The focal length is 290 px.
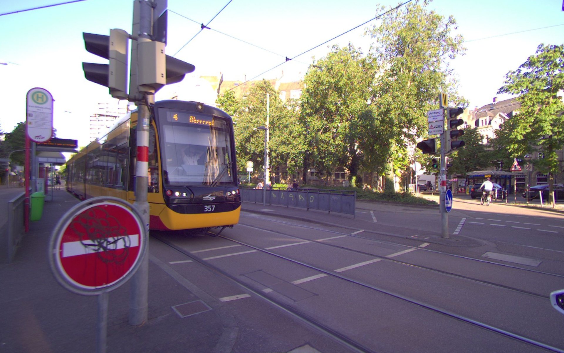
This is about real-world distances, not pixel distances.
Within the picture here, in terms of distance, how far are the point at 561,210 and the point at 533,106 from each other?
833 centimetres

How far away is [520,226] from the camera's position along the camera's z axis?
9869 millimetres

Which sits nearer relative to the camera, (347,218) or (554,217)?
(347,218)

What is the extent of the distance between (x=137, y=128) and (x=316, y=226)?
6802 millimetres

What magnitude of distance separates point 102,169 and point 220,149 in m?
4.96

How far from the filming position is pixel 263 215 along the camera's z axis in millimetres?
11079

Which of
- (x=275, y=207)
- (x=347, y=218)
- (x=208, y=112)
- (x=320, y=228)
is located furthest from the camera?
(x=275, y=207)

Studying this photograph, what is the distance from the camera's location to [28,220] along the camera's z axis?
8.03 m

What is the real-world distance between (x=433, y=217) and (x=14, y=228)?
42.0 ft

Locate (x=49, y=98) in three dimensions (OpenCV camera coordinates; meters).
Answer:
(-6.20, -2.02, 7.64)

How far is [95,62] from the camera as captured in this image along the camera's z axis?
254cm

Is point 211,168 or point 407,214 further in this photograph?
point 407,214

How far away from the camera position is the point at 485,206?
17185mm

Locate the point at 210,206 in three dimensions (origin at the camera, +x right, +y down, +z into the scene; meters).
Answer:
(-1.72, 0.63, 6.73)

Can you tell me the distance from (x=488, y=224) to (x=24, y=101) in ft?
47.1

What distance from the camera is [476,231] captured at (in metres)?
8.59

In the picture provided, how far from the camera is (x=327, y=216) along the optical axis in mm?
10285

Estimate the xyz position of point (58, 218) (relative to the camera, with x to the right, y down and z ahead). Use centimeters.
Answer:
(-654, 112, 839)

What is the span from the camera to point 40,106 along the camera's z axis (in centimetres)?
753

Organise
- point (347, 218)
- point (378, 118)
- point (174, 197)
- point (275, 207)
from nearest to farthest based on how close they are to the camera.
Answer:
point (174, 197) → point (347, 218) → point (275, 207) → point (378, 118)

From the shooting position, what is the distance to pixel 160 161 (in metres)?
6.49

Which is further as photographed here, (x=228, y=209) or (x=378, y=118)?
(x=378, y=118)

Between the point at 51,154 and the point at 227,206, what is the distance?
16044 mm
